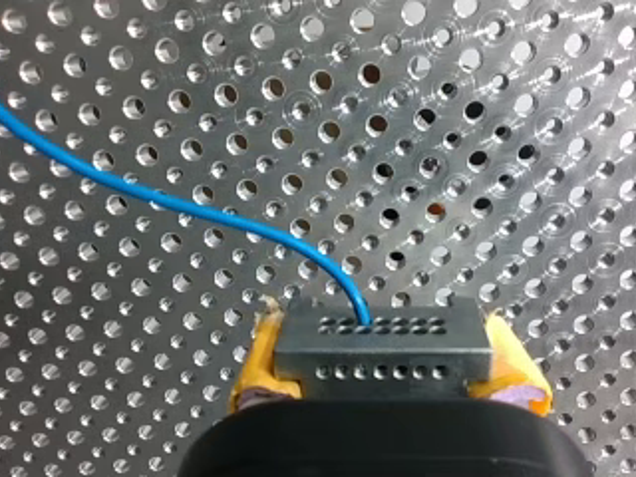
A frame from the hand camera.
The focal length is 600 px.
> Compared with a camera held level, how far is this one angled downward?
69°
